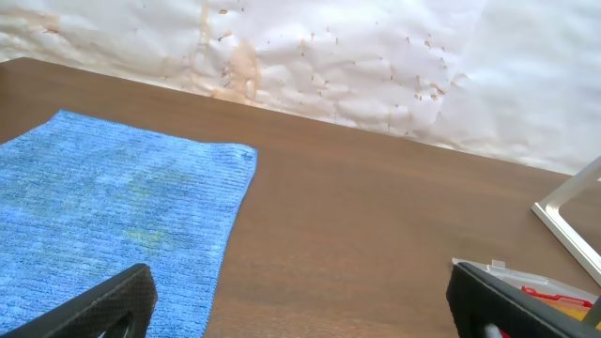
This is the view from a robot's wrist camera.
In image terms, is the cloth located at (122, 193) left of the end effector? Answer in JSON.
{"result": true}

How far away does the cloth located at (122, 193) sit from the point where this was shot? I need it in cm. Answer in JSON.
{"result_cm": 33.3}

